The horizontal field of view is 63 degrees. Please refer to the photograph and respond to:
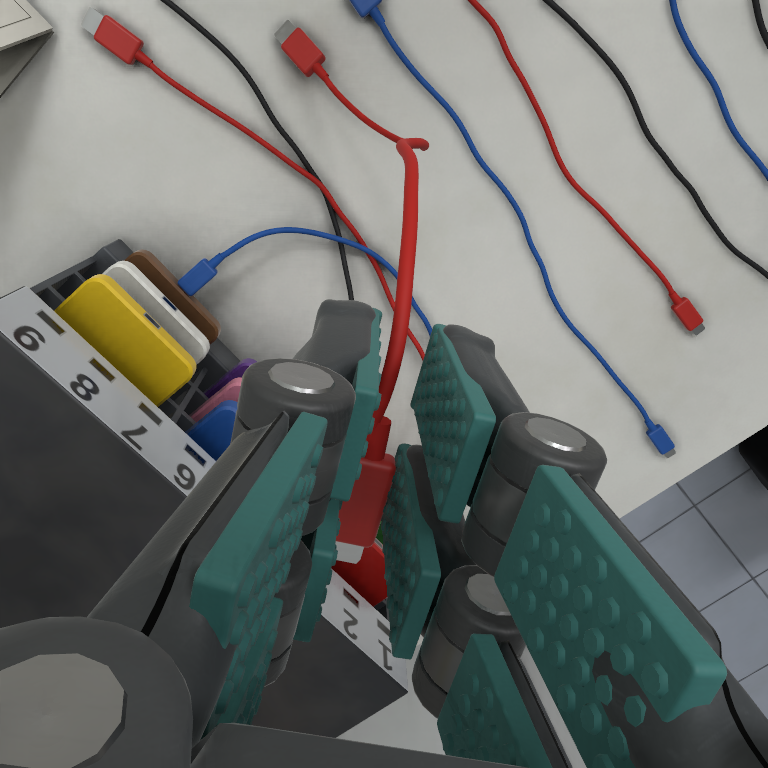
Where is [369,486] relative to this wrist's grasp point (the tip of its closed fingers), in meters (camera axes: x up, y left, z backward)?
(-0.009, 0.003, -0.015)

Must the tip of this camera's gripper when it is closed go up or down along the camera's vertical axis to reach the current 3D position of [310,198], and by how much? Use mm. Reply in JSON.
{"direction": "up", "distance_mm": 136}

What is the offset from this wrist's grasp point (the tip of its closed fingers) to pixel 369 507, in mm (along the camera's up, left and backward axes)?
(-14, 3, -17)

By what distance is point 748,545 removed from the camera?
4.836 feet

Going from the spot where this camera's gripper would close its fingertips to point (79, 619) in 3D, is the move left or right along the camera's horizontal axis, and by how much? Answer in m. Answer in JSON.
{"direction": "left", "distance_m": 0.020}

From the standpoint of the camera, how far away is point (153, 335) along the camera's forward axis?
0.330 metres

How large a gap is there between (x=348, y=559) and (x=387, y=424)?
3.8cm

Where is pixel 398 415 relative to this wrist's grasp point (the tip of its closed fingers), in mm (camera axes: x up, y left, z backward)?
(-10, -11, -346)

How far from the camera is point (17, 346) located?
265 mm

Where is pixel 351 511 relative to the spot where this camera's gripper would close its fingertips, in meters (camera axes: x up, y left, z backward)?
(-0.015, 0.007, -0.018)

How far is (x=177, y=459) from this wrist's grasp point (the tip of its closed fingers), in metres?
0.208

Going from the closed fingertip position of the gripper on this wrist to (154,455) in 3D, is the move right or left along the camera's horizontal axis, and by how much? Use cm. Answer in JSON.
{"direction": "left", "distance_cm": 10.8}

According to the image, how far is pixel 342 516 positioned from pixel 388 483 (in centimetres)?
1.4

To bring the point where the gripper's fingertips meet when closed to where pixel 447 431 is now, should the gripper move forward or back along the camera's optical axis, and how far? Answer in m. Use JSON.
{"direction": "back", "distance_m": 0.022}

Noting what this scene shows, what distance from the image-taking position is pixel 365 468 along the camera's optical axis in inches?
5.57

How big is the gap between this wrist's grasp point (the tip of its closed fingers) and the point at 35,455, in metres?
0.223

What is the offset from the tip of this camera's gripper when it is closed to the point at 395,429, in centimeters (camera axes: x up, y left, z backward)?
(-2.0, -0.9, -35.1)

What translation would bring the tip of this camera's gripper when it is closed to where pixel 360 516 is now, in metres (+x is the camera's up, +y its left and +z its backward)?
(-0.017, 0.005, -0.018)

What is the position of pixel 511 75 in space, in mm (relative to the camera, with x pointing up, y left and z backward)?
(191, -79, -387)
